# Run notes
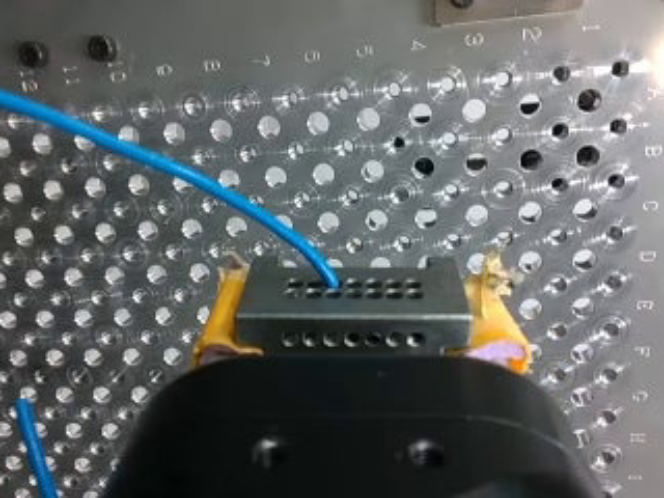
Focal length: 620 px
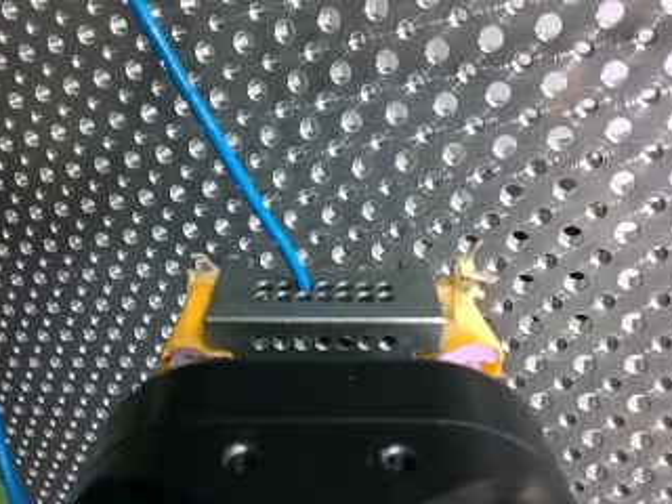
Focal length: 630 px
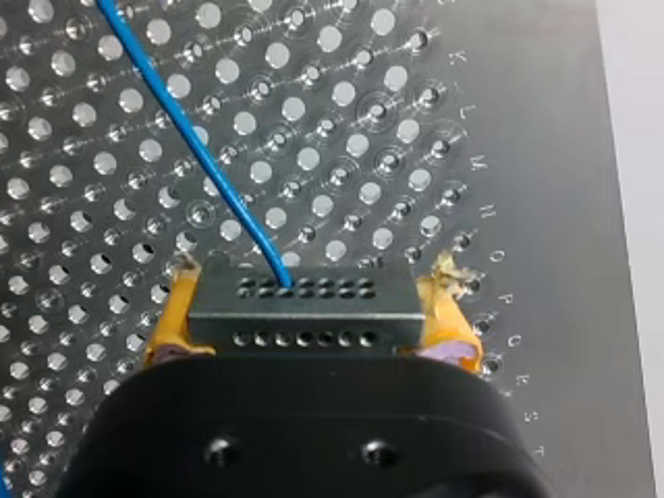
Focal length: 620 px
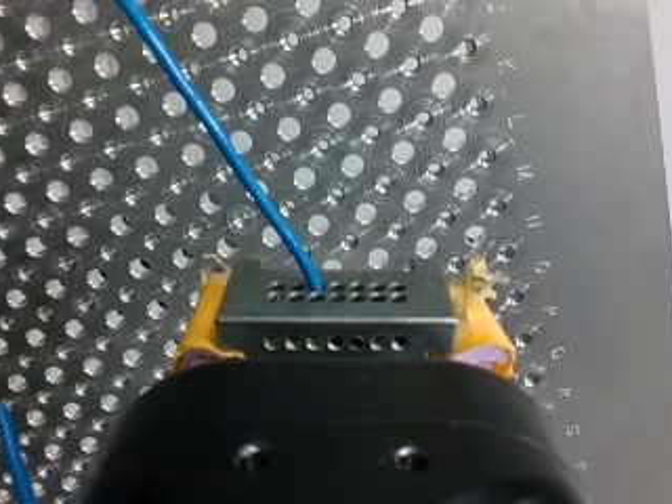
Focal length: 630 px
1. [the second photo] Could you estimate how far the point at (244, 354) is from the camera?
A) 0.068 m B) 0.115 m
B
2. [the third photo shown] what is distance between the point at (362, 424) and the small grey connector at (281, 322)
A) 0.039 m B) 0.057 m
A
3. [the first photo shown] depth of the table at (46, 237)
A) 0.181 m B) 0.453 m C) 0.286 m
C
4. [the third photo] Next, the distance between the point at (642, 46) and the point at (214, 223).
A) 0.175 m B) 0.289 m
A
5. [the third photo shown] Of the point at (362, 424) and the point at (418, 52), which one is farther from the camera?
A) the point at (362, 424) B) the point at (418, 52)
B
